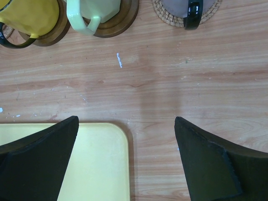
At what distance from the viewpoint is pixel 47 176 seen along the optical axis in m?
0.10

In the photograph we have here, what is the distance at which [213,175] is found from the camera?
8.1 cm

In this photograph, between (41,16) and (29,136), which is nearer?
(29,136)

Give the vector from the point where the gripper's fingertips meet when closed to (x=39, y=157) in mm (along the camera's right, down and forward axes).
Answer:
(-45, 12, -61)

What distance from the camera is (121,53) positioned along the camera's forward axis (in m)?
0.27

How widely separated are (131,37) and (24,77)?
0.21m

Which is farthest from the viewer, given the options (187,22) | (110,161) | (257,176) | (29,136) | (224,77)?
(110,161)

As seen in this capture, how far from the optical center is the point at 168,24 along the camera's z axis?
0.845ft

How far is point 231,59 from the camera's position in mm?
240

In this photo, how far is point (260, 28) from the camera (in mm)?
234

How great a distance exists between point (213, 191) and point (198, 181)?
0.66 inches

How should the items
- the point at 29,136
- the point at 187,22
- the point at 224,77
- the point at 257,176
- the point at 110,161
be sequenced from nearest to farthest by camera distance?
the point at 257,176 < the point at 29,136 < the point at 187,22 < the point at 224,77 < the point at 110,161

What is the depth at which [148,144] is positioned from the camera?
260 millimetres

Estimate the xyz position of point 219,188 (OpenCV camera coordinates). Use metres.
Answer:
(0.040, 0.041, 0.075)

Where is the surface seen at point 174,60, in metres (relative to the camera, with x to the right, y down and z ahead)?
(0.065, -0.060, 0.255)

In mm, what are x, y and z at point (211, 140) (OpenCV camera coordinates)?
(43, 23, 89)

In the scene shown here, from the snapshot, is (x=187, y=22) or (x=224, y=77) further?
(x=224, y=77)

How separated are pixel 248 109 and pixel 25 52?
0.39m

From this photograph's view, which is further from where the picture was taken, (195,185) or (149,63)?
(149,63)

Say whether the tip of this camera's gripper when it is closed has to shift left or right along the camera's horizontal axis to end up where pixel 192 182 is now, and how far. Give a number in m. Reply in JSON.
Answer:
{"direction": "right", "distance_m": 0.046}

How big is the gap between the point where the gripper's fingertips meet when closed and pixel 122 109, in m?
0.12

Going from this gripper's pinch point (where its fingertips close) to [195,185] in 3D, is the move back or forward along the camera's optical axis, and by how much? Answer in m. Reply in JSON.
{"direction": "back", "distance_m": 0.047}

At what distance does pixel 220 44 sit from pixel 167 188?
23.6cm

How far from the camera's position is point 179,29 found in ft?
0.83

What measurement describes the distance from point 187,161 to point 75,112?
0.716 feet

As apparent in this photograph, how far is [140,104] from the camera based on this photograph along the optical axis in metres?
0.26

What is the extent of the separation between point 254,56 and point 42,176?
29.0cm
